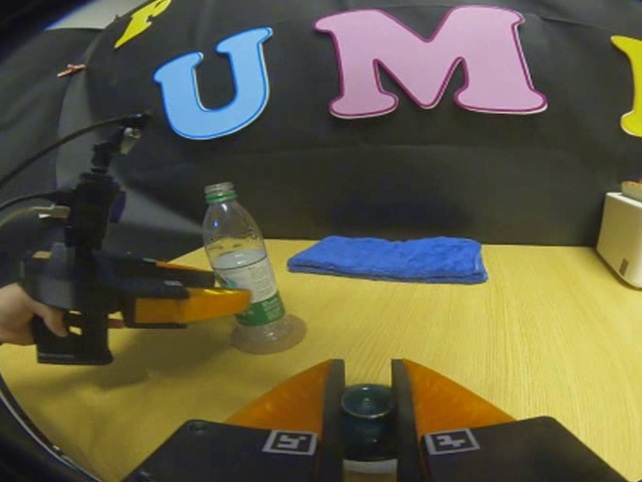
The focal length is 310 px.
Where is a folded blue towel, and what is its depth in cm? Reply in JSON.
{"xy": [390, 257], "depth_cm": 55.0}
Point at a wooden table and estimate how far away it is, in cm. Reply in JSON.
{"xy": [568, 359], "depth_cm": 27.0}
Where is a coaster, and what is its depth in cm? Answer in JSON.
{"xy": [267, 334], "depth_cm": 34.7}
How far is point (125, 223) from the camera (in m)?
0.727
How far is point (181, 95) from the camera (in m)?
0.543
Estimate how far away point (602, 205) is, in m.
0.489
